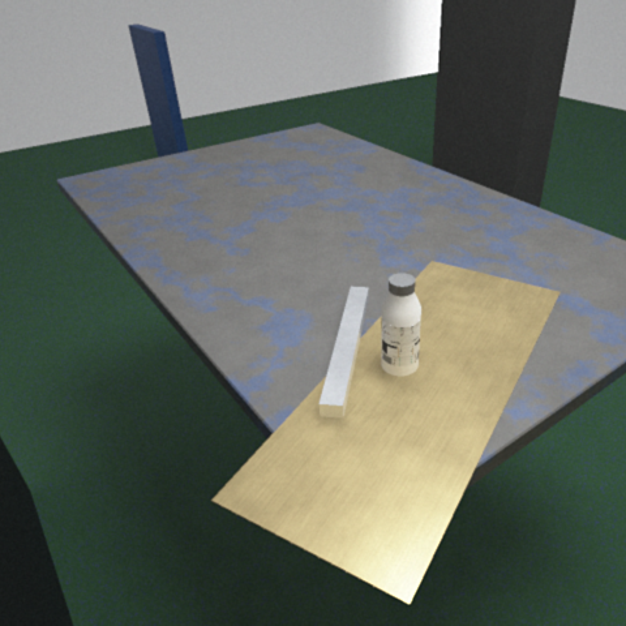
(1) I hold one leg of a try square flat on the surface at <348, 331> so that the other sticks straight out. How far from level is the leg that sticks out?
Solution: about 90°
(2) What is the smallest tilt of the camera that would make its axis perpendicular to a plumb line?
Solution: about 34°
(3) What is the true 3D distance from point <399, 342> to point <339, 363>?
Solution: about 3.1 inches
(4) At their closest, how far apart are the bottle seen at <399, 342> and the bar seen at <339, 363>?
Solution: about 1.3 inches
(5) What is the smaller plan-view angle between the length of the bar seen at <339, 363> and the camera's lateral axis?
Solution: about 79°
